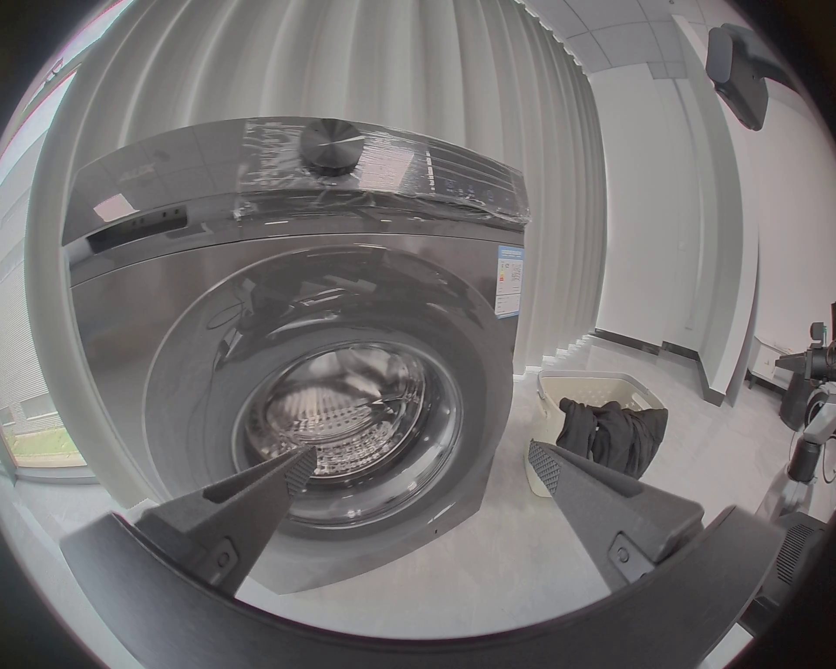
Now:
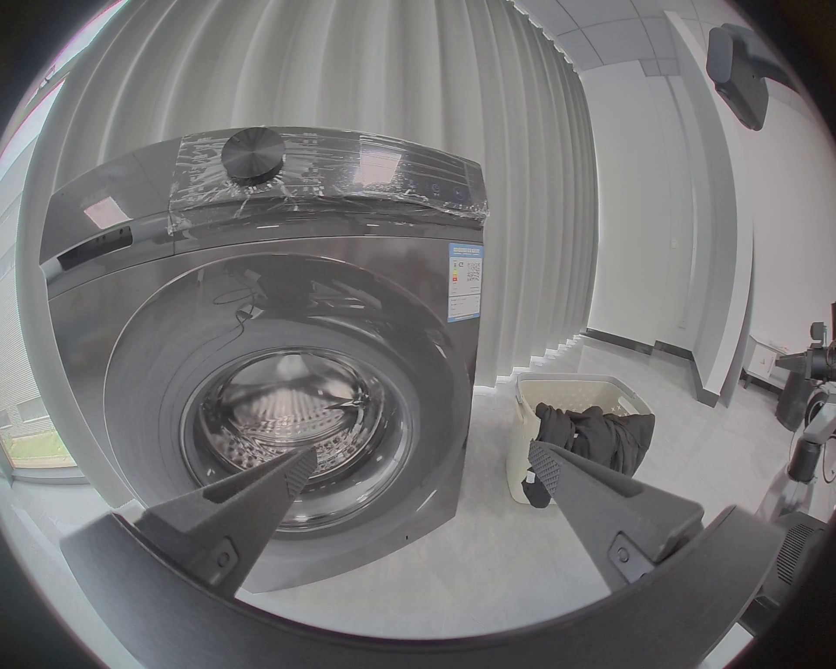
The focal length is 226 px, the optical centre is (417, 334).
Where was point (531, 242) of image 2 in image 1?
[545, 243]
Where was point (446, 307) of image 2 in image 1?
[494, 305]
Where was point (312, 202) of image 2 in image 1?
[388, 199]
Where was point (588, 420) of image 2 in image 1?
[608, 413]
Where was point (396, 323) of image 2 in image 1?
[459, 319]
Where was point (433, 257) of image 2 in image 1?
[485, 258]
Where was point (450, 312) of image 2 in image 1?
[497, 309]
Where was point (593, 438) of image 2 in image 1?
[613, 431]
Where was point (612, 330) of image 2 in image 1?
[620, 330]
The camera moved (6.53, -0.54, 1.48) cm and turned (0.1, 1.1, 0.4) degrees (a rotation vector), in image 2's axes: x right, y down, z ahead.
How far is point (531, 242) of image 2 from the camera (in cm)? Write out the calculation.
In image 1: (545, 243)
Lens distortion: too large to triangulate
Estimated depth ≈ 115.2 cm
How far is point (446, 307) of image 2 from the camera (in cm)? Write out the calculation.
In image 1: (494, 305)
Lens distortion: small
With the camera's turn undone = (494, 305) rotated by (-0.1, -1.1, -0.4) degrees = (489, 305)
Shift in x = 489 − 446 = 43 px
Pixels from centre = 489 − 417 = 72 px
Depth = (focal length × move right − pixels from centre × move ahead) ÷ shift = (226 × 6.53 − 72 × 1.48) ÷ 43 = (1475.78 − 106.56) ÷ 43 = 1369.22 ÷ 43 = 31.8 cm
